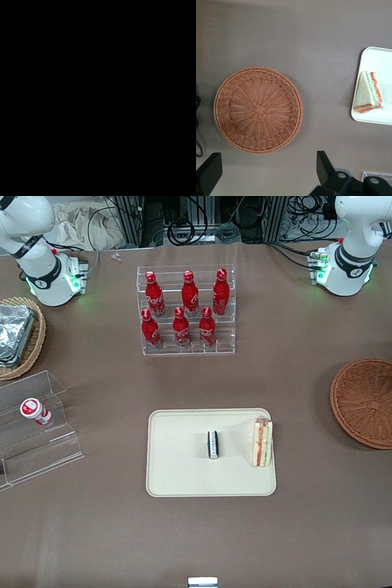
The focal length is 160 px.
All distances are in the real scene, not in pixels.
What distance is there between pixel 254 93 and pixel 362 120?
0.402m

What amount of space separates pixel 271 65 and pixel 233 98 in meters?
0.176

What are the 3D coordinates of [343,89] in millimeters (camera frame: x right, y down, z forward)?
(178, -28, 584)

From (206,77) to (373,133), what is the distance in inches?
25.38

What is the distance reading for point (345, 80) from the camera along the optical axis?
58.0 centimetres

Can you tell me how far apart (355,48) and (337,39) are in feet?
0.233

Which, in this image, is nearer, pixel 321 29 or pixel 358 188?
pixel 358 188

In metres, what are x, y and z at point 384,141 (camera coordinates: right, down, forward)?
(0.346, 0.167, 0.617)

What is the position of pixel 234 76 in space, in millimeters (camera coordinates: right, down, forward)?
(-187, -69, 510)

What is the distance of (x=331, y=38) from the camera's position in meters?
0.557

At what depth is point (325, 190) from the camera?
8.4 centimetres

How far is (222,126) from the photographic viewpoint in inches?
21.00

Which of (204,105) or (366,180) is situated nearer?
(366,180)

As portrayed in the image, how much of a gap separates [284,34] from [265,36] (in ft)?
0.206

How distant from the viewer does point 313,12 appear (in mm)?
544

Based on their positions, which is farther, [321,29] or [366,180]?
[321,29]

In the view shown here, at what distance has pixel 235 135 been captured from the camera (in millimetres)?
559

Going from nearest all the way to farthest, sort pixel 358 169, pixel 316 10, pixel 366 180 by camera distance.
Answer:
pixel 366 180 < pixel 316 10 < pixel 358 169

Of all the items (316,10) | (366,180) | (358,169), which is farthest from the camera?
(358,169)

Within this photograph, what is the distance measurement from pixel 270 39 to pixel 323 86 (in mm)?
245

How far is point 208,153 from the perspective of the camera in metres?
0.598

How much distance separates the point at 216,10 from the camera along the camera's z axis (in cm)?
53.2

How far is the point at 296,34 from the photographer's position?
55.1 cm
